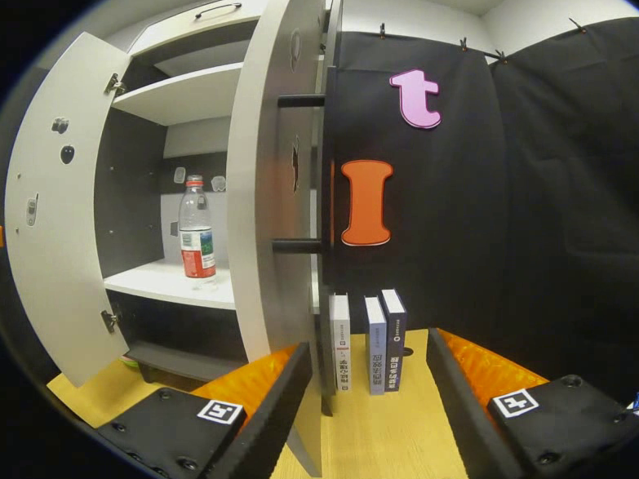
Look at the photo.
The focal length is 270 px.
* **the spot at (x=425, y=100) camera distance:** 0.835 metres
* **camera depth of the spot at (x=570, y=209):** 0.574 metres
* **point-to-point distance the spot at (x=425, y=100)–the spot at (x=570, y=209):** 0.734 metres
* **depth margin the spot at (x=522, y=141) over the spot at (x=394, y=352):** 0.192 metres
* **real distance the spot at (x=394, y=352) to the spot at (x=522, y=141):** 0.997 metres
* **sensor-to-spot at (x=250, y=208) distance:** 0.124 metres
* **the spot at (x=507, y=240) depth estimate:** 0.858 metres
